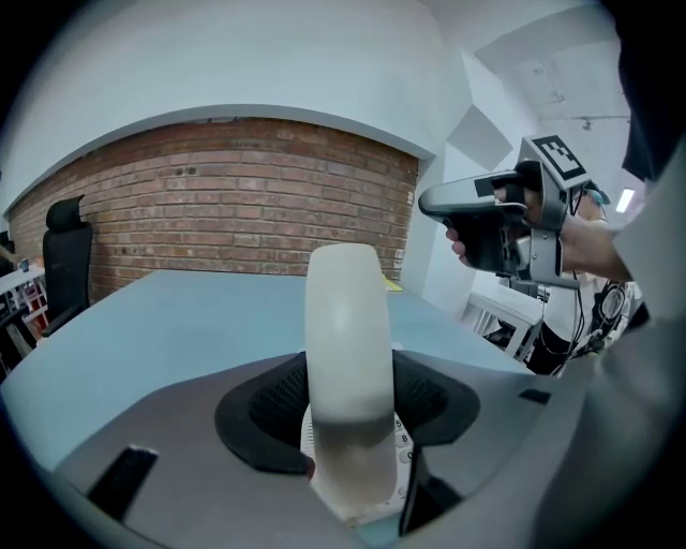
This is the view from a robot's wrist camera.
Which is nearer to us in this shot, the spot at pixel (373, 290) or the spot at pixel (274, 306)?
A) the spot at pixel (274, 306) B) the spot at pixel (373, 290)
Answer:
B) the spot at pixel (373, 290)
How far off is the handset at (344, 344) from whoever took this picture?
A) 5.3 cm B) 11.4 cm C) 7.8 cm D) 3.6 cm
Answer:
C) 7.8 cm
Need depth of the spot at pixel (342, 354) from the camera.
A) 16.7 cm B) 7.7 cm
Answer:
B) 7.7 cm
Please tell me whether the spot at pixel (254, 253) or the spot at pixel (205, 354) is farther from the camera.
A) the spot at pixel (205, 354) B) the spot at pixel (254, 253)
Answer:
B) the spot at pixel (254, 253)
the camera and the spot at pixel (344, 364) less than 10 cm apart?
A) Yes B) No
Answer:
A) Yes
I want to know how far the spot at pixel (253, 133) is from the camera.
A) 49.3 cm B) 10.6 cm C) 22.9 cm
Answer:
A) 49.3 cm
